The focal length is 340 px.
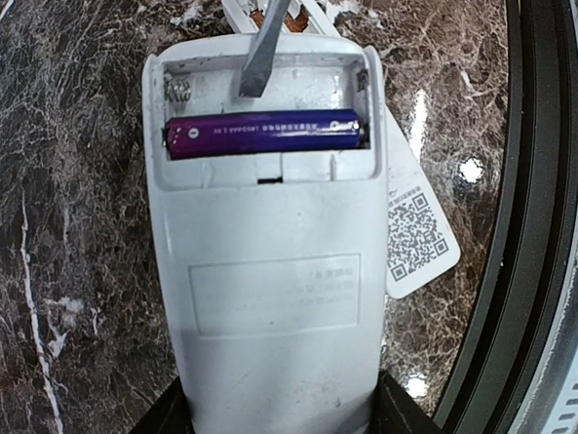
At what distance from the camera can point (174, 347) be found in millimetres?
77

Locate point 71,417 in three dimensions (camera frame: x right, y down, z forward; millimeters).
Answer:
(-127, 120, 144)

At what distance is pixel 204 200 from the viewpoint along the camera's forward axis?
0.232ft

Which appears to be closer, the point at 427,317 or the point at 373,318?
the point at 373,318

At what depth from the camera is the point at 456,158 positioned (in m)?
0.141

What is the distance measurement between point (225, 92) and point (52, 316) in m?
0.155

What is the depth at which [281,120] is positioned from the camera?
7.3cm

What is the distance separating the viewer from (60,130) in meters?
0.144

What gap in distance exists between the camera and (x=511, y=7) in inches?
5.54

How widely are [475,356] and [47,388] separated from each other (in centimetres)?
23.9

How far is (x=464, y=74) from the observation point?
14.1 centimetres

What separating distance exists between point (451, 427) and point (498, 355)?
46mm

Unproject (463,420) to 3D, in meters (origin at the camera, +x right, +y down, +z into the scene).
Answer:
(0.095, 0.109, 0.140)

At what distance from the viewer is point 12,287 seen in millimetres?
144

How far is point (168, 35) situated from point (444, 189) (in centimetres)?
15.3

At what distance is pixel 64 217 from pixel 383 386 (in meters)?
0.160

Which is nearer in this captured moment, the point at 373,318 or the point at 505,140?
the point at 373,318

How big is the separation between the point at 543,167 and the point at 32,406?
0.330 m

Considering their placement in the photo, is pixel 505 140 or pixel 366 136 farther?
pixel 505 140

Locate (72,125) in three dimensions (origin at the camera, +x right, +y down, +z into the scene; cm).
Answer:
(-11.2, -4.8, 14.4)

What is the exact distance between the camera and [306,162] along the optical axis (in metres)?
0.073
